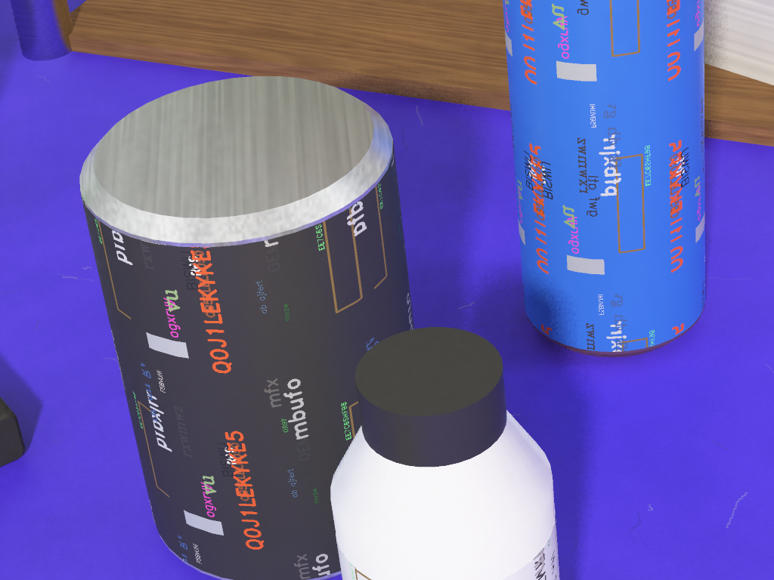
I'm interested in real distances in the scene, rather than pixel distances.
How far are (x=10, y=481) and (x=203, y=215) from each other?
14.2 centimetres

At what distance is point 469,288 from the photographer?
1.873 ft

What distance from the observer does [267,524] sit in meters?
0.452

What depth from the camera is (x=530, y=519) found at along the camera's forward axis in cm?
38.0

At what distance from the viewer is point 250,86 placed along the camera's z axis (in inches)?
18.02

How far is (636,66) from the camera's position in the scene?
1.569 feet

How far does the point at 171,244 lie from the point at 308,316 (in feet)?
0.118

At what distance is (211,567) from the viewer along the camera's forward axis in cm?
46.7

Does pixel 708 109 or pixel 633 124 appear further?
pixel 708 109

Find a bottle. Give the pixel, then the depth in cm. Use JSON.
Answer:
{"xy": [441, 469], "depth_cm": 37.2}

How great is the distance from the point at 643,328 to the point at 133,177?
0.549 ft

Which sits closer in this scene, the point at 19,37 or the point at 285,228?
the point at 285,228

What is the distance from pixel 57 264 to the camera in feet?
1.989

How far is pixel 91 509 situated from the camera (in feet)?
1.646

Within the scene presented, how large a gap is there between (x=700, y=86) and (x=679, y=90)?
0.49 inches

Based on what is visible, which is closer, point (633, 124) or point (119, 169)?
point (119, 169)

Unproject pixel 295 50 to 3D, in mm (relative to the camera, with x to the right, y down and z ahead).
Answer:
(-34, -90, 702)

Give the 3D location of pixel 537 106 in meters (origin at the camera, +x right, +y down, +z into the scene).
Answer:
(0.040, -0.049, 0.494)
